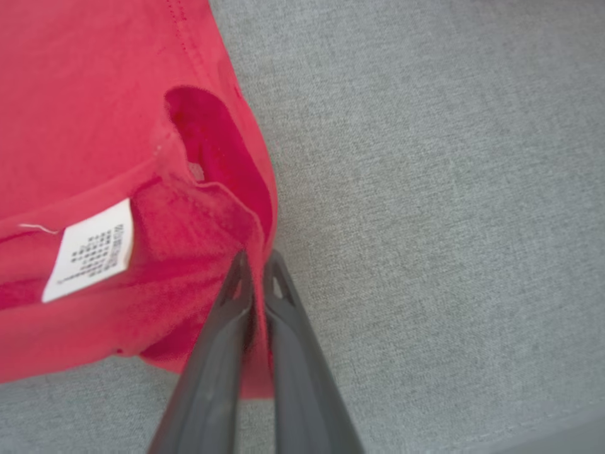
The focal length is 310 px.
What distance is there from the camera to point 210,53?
13.8 centimetres

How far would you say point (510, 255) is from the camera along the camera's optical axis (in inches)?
5.23

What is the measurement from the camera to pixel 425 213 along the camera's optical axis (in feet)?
0.434

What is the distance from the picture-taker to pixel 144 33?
138 mm

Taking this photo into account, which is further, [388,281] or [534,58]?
[534,58]

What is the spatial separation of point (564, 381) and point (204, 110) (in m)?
0.181

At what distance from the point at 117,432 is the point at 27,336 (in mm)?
55

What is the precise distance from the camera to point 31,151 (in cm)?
12.6

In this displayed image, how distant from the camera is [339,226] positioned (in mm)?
128

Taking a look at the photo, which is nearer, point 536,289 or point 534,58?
point 536,289

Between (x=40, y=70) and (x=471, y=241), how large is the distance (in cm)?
20.2

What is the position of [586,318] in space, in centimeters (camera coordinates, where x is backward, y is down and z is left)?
(-13.2, 3.7, -11.4)

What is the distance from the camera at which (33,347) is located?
0.112 m

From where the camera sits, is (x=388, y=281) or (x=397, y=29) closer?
(x=388, y=281)

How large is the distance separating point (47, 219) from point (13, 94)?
0.062 metres

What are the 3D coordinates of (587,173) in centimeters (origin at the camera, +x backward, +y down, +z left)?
(-14.2, -2.2, -11.9)

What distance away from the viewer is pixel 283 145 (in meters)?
0.132

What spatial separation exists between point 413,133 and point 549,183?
0.197 feet

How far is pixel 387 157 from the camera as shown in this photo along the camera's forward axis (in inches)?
5.32

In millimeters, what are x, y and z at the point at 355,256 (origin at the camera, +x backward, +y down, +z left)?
(-126, 12, -21)

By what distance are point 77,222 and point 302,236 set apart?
9.5 cm
